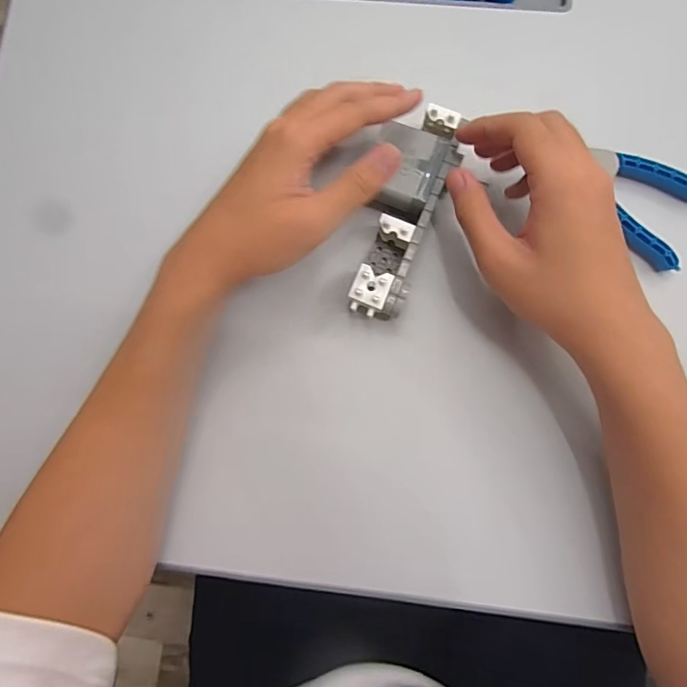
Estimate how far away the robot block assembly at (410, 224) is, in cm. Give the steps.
Opposite edges: (430, 103), (387, 320)
Physical size ~ 15.9 cm
Size in the image = sqrt((430 - 387)**2 + (320 - 103)**2) = 221 px
Focal length ~ 450 px
Distance = focal length * physical size / size in the image = 450 * 15.9 / 221 = 32.4 cm
